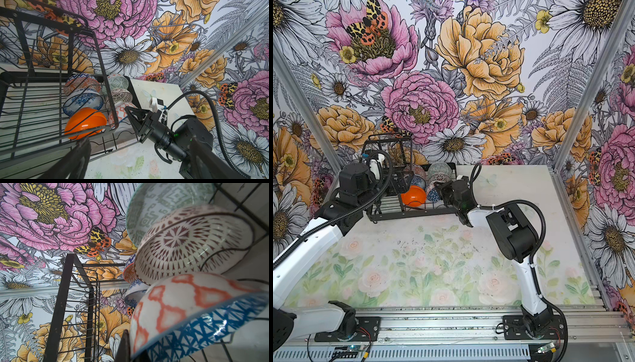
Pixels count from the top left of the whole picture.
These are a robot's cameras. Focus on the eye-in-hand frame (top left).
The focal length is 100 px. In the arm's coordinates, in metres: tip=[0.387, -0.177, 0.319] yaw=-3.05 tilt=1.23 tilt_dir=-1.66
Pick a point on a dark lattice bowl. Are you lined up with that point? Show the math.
Dark lattice bowl: pixel (119, 95)
Where the gripper would land if lowered vertically: (93, 170)
Error right in the image ≈ 0.019 m
Error up in the image ≈ 0.204 m
Image right, in the arm's axes = (cos(yaw), sin(yaw)) = (cos(-3.05), sin(-3.05)) = (-0.996, -0.091)
Image up, in the arm's axes = (-sin(yaw), cos(yaw)) = (0.091, -0.996)
Move = error right · image right + error up · image up = 0.019 · (-0.996, -0.091) + 0.204 · (0.091, -0.996) = (0.000, -0.205) m
New position = tip + move = (0.387, -0.177) + (0.000, -0.205) = (0.387, -0.382) m
Distance to move = √(0.000² + (-0.205)²) = 0.205 m
Lined up (within 0.02 m)? 0.205 ≥ 0.02, so no
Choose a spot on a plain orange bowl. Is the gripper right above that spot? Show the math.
Plain orange bowl: pixel (85, 121)
Where the gripper would land if lowered vertically: (93, 170)
Error right in the image ≈ -0.062 m
Error up in the image ≈ 0.093 m
Image right, in the arm's axes = (cos(yaw), sin(yaw)) = (cos(-3.05), sin(-3.05)) = (-0.996, -0.091)
Image up, in the arm's axes = (-sin(yaw), cos(yaw)) = (0.091, -0.996)
Move = error right · image right + error up · image up = -0.062 · (-0.996, -0.091) + 0.093 · (0.091, -0.996) = (0.070, -0.087) m
New position = tip + move = (0.387, -0.177) + (0.070, -0.087) = (0.457, -0.264) m
Distance to move = √(0.070² + (-0.087)²) = 0.112 m
Lined up (within 0.02 m)? 0.112 ≥ 0.02, so no
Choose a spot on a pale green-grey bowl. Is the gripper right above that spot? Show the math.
Pale green-grey bowl: pixel (116, 81)
Where the gripper would land if lowered vertically: (93, 170)
Error right in the image ≈ -0.002 m
Error up in the image ≈ 0.273 m
Image right, in the arm's axes = (cos(yaw), sin(yaw)) = (cos(-3.05), sin(-3.05)) = (-0.996, -0.091)
Image up, in the arm's axes = (-sin(yaw), cos(yaw)) = (0.091, -0.996)
Move = error right · image right + error up · image up = -0.002 · (-0.996, -0.091) + 0.273 · (0.091, -0.996) = (0.027, -0.272) m
New position = tip + move = (0.387, -0.177) + (0.027, -0.272) = (0.414, -0.449) m
Distance to move = √(0.027² + (-0.272)²) = 0.273 m
Lined up (within 0.02 m)? 0.273 ≥ 0.02, so no
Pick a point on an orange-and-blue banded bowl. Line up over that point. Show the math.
Orange-and-blue banded bowl: pixel (81, 83)
Where the gripper would land if lowered vertically: (93, 170)
Error right in the image ≈ -0.108 m
Error up in the image ≈ 0.197 m
Image right, in the arm's axes = (cos(yaw), sin(yaw)) = (cos(-3.05), sin(-3.05)) = (-0.996, -0.091)
Image up, in the arm's axes = (-sin(yaw), cos(yaw)) = (0.091, -0.996)
Move = error right · image right + error up · image up = -0.108 · (-0.996, -0.091) + 0.197 · (0.091, -0.996) = (0.125, -0.186) m
New position = tip + move = (0.387, -0.177) + (0.125, -0.186) = (0.512, -0.363) m
Distance to move = √(0.125² + (-0.186)²) = 0.224 m
Already lined up (within 0.02 m)? 0.224 ≥ 0.02, so no
